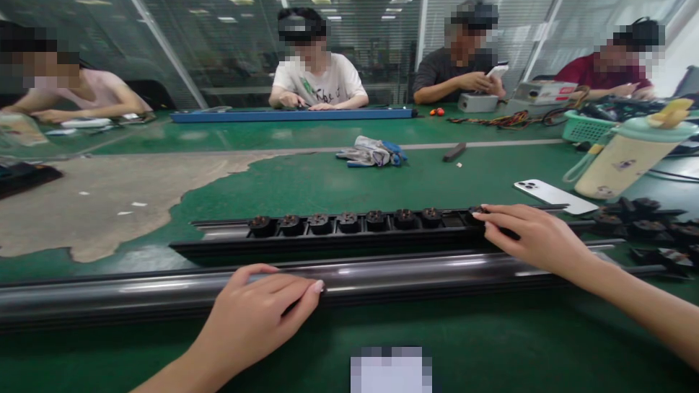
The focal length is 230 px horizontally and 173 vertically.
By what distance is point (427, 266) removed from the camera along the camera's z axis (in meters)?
0.287

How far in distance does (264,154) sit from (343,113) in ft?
1.729

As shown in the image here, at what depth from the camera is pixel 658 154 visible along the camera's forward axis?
0.299 m

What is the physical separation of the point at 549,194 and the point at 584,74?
1.640 m

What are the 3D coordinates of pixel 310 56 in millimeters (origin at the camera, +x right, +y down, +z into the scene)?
(-175, -899, 1221)

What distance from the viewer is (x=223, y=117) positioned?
1.151 m

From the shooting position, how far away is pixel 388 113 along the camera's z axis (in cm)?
107.0

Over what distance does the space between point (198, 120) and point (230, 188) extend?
0.829m

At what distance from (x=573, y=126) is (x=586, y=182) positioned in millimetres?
429

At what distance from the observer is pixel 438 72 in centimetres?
129.5

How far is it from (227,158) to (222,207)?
0.338 meters

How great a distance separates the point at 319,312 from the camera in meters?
0.262

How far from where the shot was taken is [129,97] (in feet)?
4.630

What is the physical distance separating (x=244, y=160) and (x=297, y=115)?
0.531 metres

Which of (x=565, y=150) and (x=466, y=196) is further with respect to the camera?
(x=565, y=150)

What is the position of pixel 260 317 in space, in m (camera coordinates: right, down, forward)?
(-0.074, 0.138, 0.194)

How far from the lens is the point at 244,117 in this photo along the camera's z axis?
113.8cm

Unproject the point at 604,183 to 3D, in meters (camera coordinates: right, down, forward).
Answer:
(0.487, -0.035, 0.364)

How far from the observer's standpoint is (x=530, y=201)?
1.314 ft
